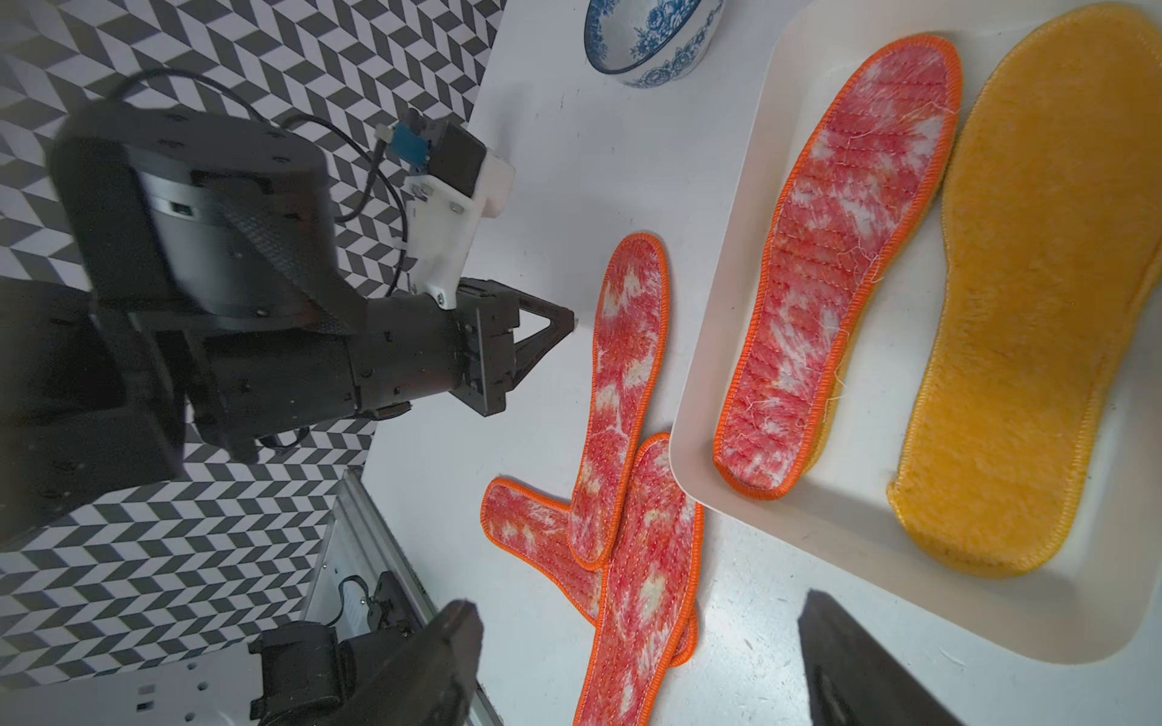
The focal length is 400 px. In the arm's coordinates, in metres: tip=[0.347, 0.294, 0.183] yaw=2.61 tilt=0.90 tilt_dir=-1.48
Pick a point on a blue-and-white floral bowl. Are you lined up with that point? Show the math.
Blue-and-white floral bowl: at (631, 34)
Where the gripper would land, going straight down: (775, 540)
Offset right in the image ≈ -0.085 m
Offset up in the image ≈ 0.364 m
Image right, in the arm's axes = (cos(yaw), sin(yaw)) = (cos(2.61), sin(2.61)) = (-0.862, 0.507)
Image up, in the arm's axes = (-sin(yaw), cos(yaw)) = (-0.507, -0.862)
Move = offset right × image right + offset up × image up = -0.085 × (-0.862, 0.507) + 0.364 × (-0.507, -0.862) = (-0.111, -0.357) m
Goal = tip + move = (0.347, 0.294) + (-0.111, -0.357) = (0.236, -0.063) m
Distance to move = √((-0.111)² + (-0.357)²) = 0.374 m
Lined up (within 0.02 m)? 0.374 ≥ 0.02, so no
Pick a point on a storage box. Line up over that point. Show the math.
Storage box: at (1067, 613)
Where the gripper would land, going straight down: (775, 540)
Offset right in the image ≈ 0.104 m
Offset up in the image ≈ -0.020 m
Image right, in the arm's axes = (cos(yaw), sin(yaw)) = (cos(2.61), sin(2.61)) = (-0.862, 0.507)
Image up, in the arm's axes = (-sin(yaw), cos(yaw)) = (-0.507, -0.862)
Move = offset right × image right + offset up × image up = 0.104 × (-0.862, 0.507) + (-0.020) × (-0.507, -0.862) = (-0.080, 0.070) m
Goal = tip + move = (0.347, 0.294) + (-0.080, 0.070) = (0.267, 0.364) m
Distance to move = √((-0.080)² + 0.070²) = 0.106 m
Lined up already (within 0.02 m)? 0.106 ≥ 0.02, so no
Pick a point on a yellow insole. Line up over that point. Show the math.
Yellow insole: at (1055, 172)
Where the gripper would land, going straight down: (775, 540)
Offset right in the image ≈ 0.125 m
Offset up in the image ≈ 0.150 m
Image right, in the arm's axes = (cos(yaw), sin(yaw)) = (cos(2.61), sin(2.61)) = (-0.862, 0.507)
Image up, in the arm's axes = (-sin(yaw), cos(yaw)) = (-0.507, -0.862)
Move = offset right × image right + offset up × image up = 0.125 × (-0.862, 0.507) + 0.150 × (-0.507, -0.862) = (-0.184, -0.066) m
Goal = tip + move = (0.347, 0.294) + (-0.184, -0.066) = (0.163, 0.228) m
Distance to move = √((-0.184)² + (-0.066)²) = 0.195 m
Lined up already (within 0.02 m)? 0.195 ≥ 0.02, so no
